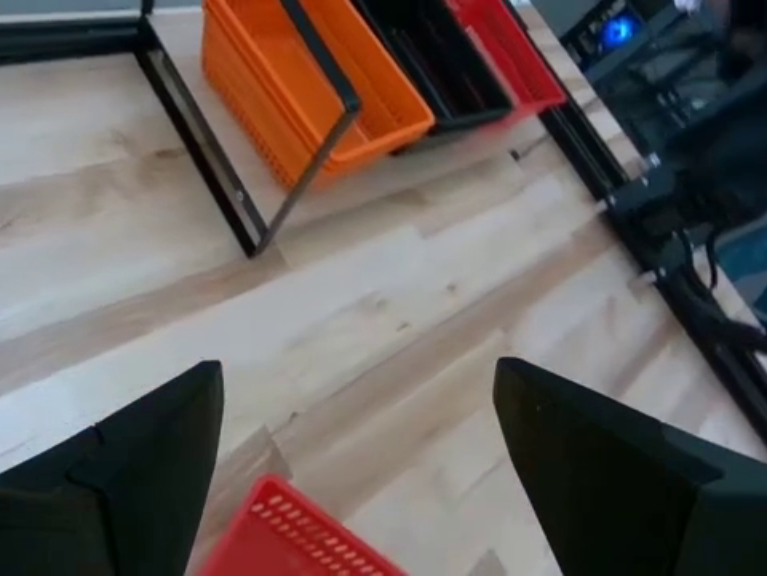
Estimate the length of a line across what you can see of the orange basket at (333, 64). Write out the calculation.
Real size ≈ 11.8 cm
Edge pixels: (238, 121), (368, 29)
Apparent size = √((368 − 238)² + (121 − 29)²) = 159 px
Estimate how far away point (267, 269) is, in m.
0.408
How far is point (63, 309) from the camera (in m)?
0.328
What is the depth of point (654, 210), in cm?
64.4
